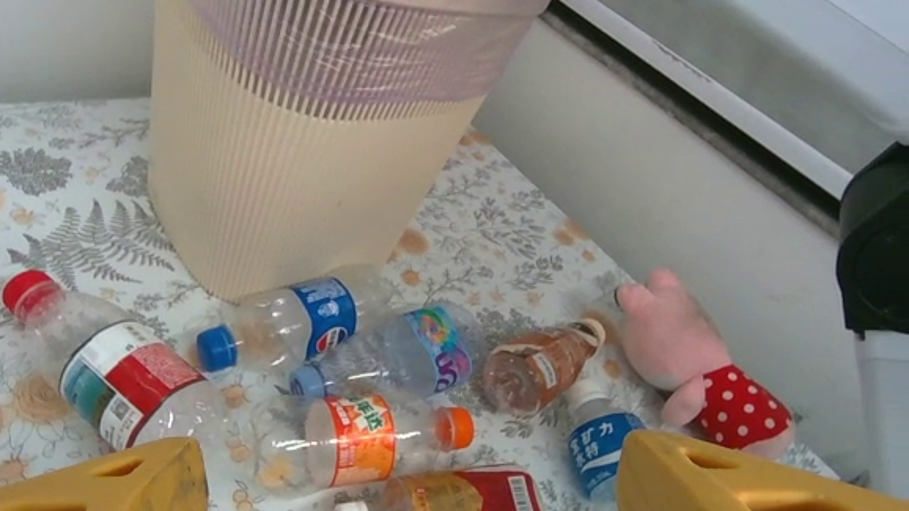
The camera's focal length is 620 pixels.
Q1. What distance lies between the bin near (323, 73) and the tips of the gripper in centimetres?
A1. 30.5 cm

